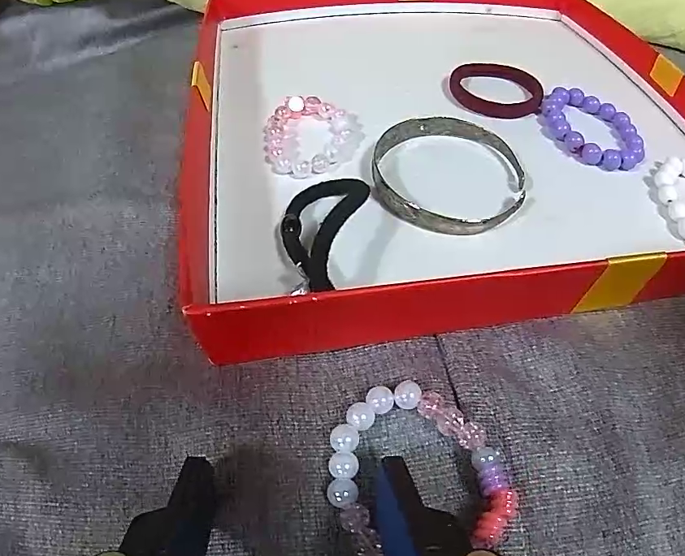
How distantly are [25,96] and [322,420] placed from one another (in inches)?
13.24

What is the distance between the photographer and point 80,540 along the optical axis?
0.355ft

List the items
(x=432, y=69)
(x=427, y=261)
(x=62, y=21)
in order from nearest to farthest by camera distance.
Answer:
(x=427, y=261)
(x=432, y=69)
(x=62, y=21)

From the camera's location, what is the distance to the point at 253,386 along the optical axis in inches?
5.59

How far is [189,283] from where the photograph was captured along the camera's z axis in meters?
0.136

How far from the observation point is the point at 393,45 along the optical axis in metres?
0.278

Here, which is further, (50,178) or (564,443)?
(50,178)

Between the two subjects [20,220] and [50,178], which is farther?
[50,178]

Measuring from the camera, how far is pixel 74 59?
0.343 meters

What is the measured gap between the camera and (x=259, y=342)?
0.141m

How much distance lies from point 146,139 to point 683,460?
26.4 centimetres

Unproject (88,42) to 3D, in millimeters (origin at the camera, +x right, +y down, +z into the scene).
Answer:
(-207, -210, 353)

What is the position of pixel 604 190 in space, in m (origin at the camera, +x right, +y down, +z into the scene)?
(0.114, -0.041, 0.193)

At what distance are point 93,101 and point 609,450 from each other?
317 mm

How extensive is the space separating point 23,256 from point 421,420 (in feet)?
0.562

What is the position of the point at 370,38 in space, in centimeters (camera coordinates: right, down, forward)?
(2.1, -15.0, 28.5)

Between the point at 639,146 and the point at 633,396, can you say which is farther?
the point at 639,146

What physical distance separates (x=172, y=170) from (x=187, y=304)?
105mm

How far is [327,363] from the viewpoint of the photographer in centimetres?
14.7

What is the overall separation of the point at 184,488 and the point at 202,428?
34 mm

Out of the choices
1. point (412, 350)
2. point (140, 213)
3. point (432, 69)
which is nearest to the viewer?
point (412, 350)

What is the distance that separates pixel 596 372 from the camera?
143 mm

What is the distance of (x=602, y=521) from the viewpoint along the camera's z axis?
0.370ft
